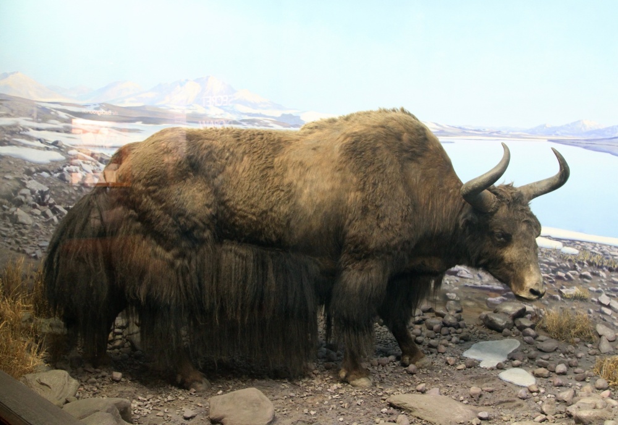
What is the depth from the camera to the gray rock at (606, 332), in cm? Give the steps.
Opposite edges: (595, 326), (616, 338)
Physical span across the view ≈ 16.4 cm
Apparent span = √((616 - 595)² + (338 - 326)²) = 24 px
Focal length ≈ 600 px
Depth = focal length · physical span / apparent span = 600 · 16.4 / 24 = 410.0 cm
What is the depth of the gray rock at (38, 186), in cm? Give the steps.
Opposite edges: (28, 180), (47, 191)
Physical span across the view ≈ 13.7 cm
Apparent span = √((47 - 28)² + (191 - 180)²) = 22 px
Depth = focal length · physical span / apparent span = 600 · 13.7 / 22 = 373.6 cm
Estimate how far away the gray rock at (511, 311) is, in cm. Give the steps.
Opposite edges: (498, 304), (525, 314)
Physical span across the view ≈ 22.6 cm
Apparent span = √((525 - 498)² + (314 - 304)²) = 29 px
Depth = focal length · physical span / apparent span = 600 · 22.6 / 29 = 467.6 cm
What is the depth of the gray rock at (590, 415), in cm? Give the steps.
Opposite edges: (572, 418), (612, 415)
Physical span across the view ≈ 20.2 cm
Apparent span = √((612 - 572)² + (418 - 415)²) = 40 px
Depth = focal length · physical span / apparent span = 600 · 20.2 / 40 = 303.0 cm
